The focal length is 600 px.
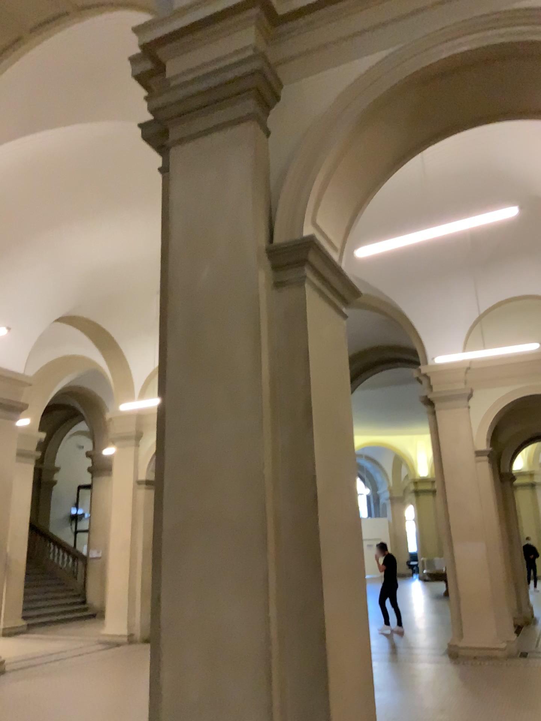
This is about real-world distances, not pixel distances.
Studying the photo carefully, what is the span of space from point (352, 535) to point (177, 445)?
0.92 meters

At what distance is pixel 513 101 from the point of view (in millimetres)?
3338

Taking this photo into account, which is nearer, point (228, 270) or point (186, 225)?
point (228, 270)

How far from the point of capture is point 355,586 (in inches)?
107

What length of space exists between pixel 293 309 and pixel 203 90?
4.59ft

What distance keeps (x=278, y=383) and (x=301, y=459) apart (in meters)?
0.39

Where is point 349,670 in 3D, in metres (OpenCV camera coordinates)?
(0.35, 1.39, 2.64)

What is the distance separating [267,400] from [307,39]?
2.09 m

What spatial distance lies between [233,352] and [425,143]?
1817 millimetres

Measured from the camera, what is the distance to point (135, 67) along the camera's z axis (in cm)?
374

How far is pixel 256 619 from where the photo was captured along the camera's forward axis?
99.7 inches

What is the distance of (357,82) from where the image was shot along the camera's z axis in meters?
3.17

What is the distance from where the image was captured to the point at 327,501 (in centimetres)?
275

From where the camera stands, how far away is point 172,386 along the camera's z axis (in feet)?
10.1

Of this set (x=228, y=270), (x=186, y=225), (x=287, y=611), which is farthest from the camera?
(x=186, y=225)

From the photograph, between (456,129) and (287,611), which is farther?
(456,129)

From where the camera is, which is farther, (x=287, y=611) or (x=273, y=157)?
(x=273, y=157)

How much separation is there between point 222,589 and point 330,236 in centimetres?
198

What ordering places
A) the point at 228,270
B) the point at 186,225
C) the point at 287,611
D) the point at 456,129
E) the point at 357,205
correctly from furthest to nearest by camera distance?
the point at 357,205 > the point at 456,129 > the point at 186,225 > the point at 228,270 > the point at 287,611

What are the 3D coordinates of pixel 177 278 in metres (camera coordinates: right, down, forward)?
(-0.49, -0.40, 3.23)

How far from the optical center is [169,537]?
2799 mm

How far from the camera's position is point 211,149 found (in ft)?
10.9

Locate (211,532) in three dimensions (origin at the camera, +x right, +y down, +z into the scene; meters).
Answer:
(-0.26, 0.80, 2.70)
